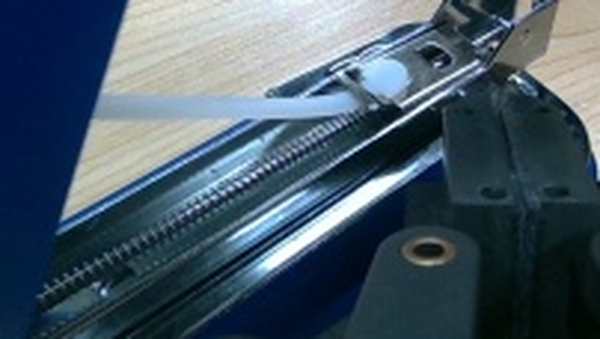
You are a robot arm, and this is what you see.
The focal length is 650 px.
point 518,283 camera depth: 0.073 meters
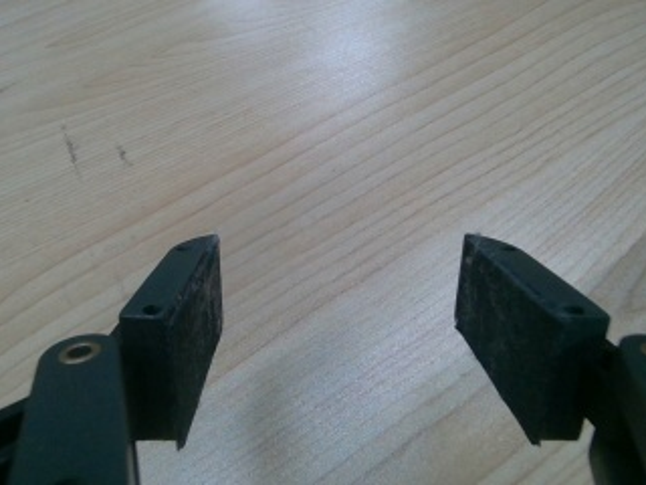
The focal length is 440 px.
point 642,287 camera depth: 0.148 meters
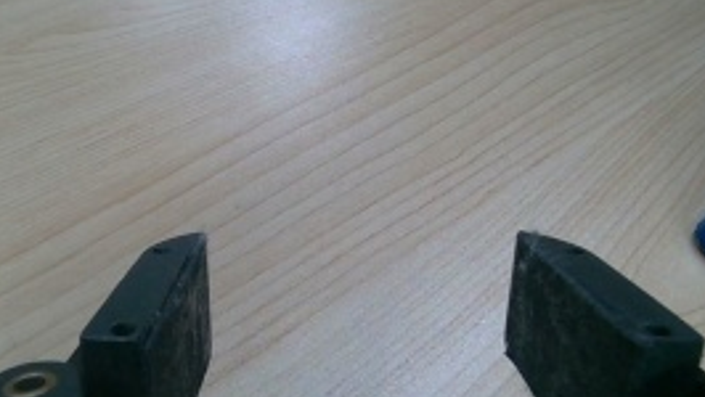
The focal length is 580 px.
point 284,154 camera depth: 0.206 meters
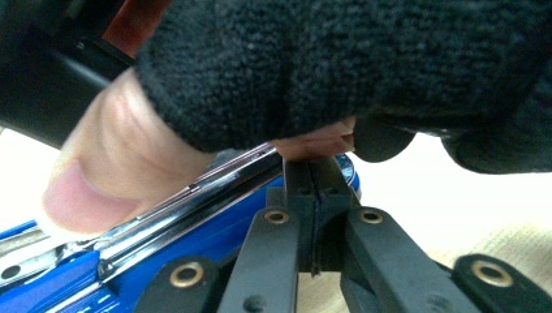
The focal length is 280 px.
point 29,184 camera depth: 0.145 meters
